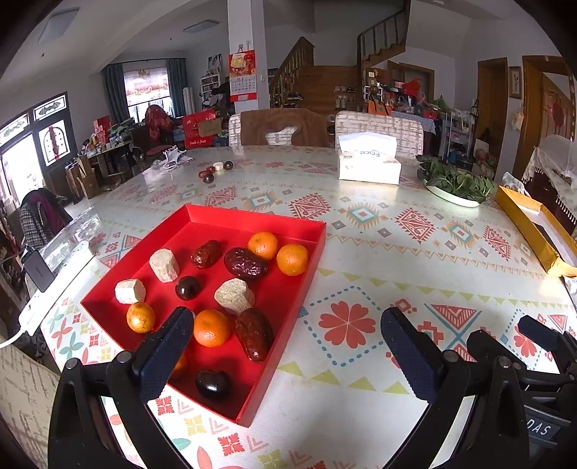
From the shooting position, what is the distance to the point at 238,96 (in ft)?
7.244

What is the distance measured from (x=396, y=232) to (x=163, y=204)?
460 millimetres

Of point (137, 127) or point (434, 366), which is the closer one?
point (434, 366)

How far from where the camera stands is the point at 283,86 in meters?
3.037

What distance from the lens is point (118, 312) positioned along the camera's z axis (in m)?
0.201

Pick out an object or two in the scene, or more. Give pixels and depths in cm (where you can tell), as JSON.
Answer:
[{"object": "red tray", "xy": [317, 231]}, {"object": "tissue box", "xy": [369, 164], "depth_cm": 42.5}, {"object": "white power strip", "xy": [54, 289]}]

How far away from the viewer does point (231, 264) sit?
0.233 meters

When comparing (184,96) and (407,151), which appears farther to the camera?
(184,96)

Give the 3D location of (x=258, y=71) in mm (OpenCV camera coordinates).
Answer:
(-345, -2024, 2035)

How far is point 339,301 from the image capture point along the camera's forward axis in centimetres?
21.8

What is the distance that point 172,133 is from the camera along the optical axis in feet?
9.665

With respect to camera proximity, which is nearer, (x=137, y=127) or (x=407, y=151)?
(x=407, y=151)

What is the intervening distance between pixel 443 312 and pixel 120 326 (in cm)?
35.9

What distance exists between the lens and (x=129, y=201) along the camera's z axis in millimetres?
477

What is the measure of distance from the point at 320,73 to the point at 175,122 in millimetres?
2832

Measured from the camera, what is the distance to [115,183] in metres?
2.871

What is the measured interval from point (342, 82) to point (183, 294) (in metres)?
4.291

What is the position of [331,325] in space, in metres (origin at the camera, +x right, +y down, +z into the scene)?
(0.041, 0.078, 0.196)
